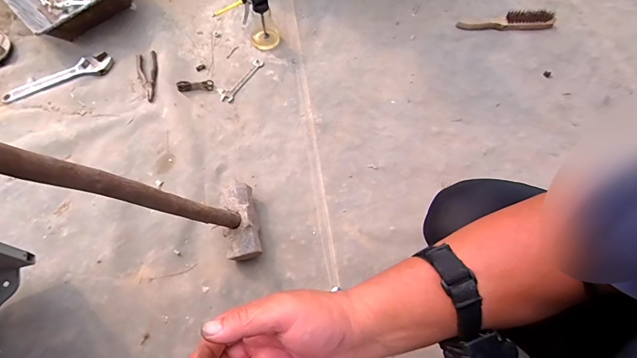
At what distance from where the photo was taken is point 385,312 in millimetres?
270

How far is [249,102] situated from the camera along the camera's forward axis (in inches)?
33.54

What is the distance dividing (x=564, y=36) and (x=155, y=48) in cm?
110.3

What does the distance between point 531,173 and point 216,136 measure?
734mm

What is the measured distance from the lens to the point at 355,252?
696 mm

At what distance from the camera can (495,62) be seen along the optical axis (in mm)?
882

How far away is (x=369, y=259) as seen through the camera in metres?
0.689

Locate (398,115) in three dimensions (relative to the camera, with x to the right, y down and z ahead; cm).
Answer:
(19.6, -15.7, 83.5)

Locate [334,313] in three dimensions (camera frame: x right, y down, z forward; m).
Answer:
(0.012, 0.103, 0.260)

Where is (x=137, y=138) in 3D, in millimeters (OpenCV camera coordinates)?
(-441, -98, 811)

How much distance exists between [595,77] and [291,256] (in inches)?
33.79

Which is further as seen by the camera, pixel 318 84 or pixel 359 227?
pixel 318 84

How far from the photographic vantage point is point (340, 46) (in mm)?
932

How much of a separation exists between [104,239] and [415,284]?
672 millimetres

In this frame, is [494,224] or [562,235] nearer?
[562,235]

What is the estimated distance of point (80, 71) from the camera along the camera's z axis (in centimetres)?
88.7

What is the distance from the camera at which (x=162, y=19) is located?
98.8cm

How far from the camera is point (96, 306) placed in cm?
64.0

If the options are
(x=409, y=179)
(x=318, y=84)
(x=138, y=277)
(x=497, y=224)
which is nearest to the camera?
(x=497, y=224)

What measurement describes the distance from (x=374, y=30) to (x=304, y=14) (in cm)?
21.6

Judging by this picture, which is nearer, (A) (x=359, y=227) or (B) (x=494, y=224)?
(B) (x=494, y=224)

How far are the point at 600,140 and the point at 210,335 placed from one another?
2.987 feet

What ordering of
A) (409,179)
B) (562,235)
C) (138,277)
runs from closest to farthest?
(562,235)
(138,277)
(409,179)
